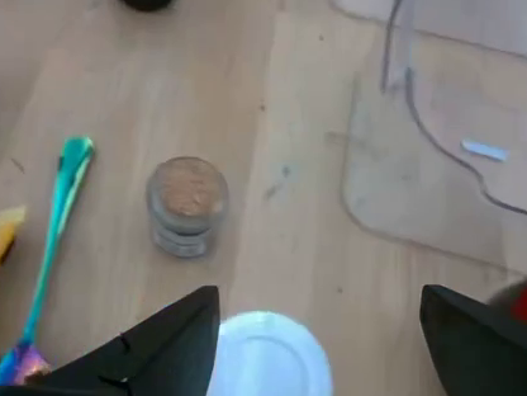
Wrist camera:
Q: Between the teal spoon at (50,254) and the white-lidded jar at (266,378), which has the larger pixel column number, counting from the image's left edge: the teal spoon at (50,254) or the white-lidded jar at (266,378)?
A: The white-lidded jar
Q: Scanning the photo from left to right, which object comes up first: the teal spoon at (50,254) or the small brown-topped jar at (186,202)?
A: The teal spoon
Q: Pulled directly away from the camera, would the small brown-topped jar at (186,202) lead the way ahead of the white-lidded jar at (266,378)?
A: Yes
Q: If the screen darkens row by row starting at the top, which of the teal spoon at (50,254) or the white-lidded jar at (266,378) goes dark first?
A: The teal spoon
Q: Which direction, right or left, would the white-lidded jar at (266,378) need to go to end up on the other side of the small brown-topped jar at (186,202) as seen by the camera?
A: Left
